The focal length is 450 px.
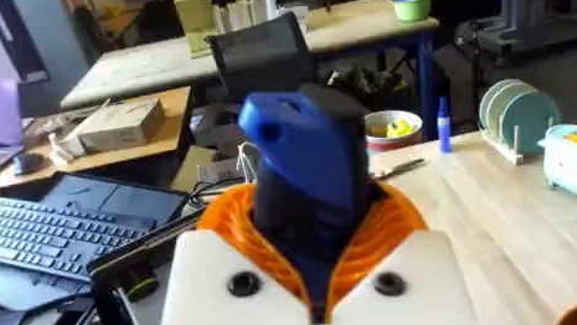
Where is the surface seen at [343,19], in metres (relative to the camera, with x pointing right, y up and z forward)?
(0.286, 0.749, 2.345)

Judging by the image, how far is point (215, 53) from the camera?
6.470 feet

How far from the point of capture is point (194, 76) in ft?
6.765

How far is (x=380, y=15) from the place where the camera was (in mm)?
2298

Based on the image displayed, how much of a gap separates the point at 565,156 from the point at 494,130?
183 mm

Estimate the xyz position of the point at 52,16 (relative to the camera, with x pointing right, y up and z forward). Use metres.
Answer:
(-1.380, 0.858, 2.718)

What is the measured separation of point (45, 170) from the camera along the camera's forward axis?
1480 mm

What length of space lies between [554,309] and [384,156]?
18.16 inches

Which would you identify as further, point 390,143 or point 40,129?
point 40,129

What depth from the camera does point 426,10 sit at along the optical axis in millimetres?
2056

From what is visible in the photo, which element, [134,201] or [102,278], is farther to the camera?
[134,201]

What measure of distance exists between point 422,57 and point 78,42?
2051 millimetres

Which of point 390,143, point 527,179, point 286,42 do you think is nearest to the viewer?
point 527,179

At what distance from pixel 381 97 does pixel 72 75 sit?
1899 mm

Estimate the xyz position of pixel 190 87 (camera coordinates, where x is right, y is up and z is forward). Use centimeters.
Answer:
(-40.0, 30.9, 188.1)

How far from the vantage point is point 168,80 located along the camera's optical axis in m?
2.058

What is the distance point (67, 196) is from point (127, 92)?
1.185 m

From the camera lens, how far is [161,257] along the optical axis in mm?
291

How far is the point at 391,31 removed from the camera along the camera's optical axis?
6.678 ft

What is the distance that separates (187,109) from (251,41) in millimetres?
487

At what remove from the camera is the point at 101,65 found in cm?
249.7

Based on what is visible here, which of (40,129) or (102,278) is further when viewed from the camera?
(40,129)

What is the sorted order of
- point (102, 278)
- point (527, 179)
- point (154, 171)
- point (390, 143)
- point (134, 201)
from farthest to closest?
point (154, 171) > point (390, 143) > point (134, 201) > point (527, 179) > point (102, 278)
